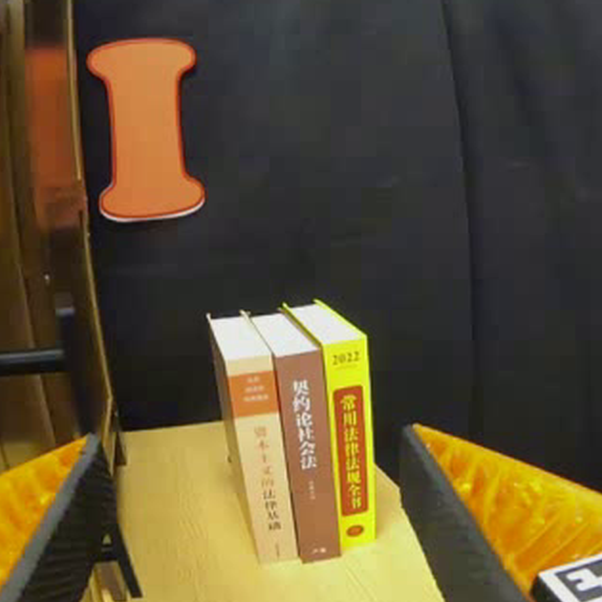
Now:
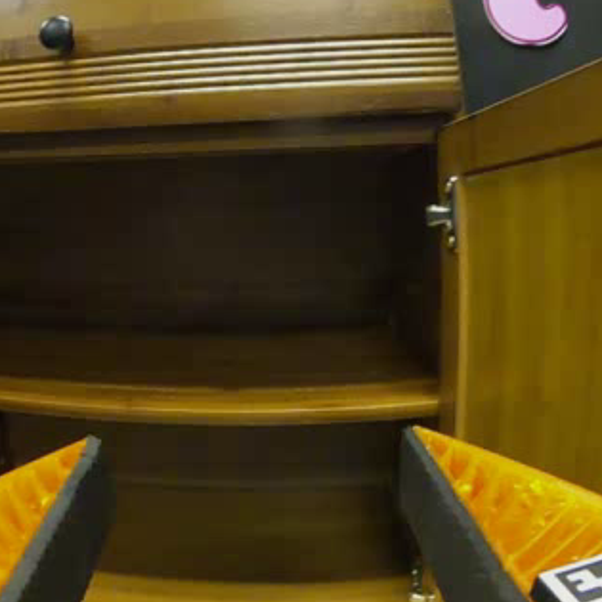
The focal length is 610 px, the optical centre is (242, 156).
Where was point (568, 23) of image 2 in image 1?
out of view
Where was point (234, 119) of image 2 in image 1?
out of view
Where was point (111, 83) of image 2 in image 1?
out of view
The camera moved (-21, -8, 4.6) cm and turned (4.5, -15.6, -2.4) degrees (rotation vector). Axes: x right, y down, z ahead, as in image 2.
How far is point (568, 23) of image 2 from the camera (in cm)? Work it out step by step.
Match in image 1: out of view, so can't triangulate
Estimated depth ≈ 101.3 cm
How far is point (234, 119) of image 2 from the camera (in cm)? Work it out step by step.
Match in image 1: out of view, so can't triangulate
Estimated depth ≈ 42.9 cm
